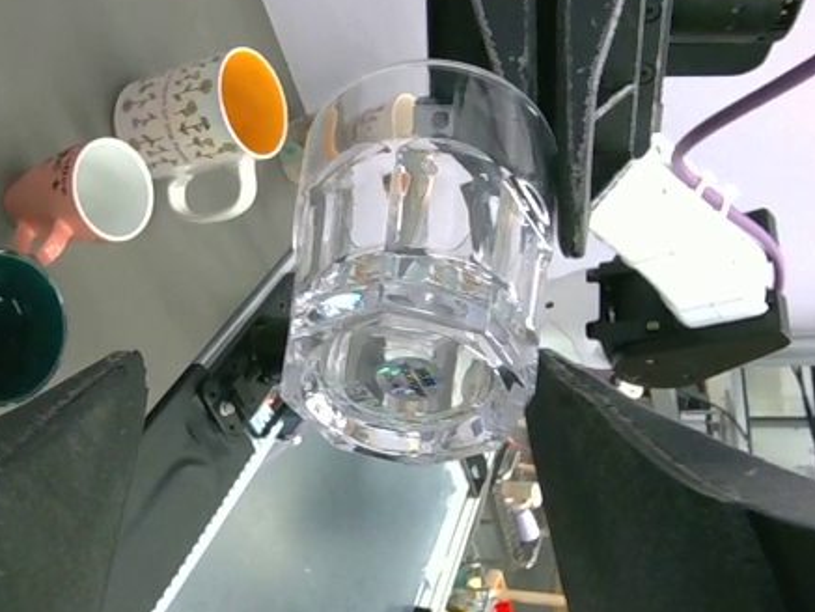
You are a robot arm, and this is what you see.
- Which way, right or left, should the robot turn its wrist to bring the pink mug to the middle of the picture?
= left
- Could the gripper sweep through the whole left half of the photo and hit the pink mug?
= yes
